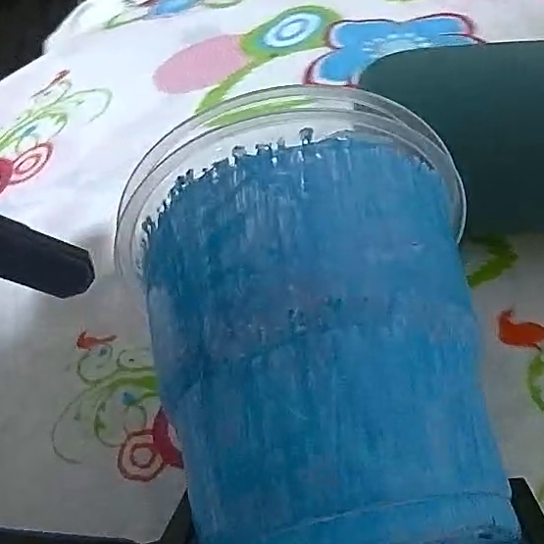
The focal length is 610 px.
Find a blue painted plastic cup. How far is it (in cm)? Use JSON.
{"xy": [314, 375], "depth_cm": 8.5}
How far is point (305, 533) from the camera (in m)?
0.08
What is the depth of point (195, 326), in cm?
9.4
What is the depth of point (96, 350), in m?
0.20
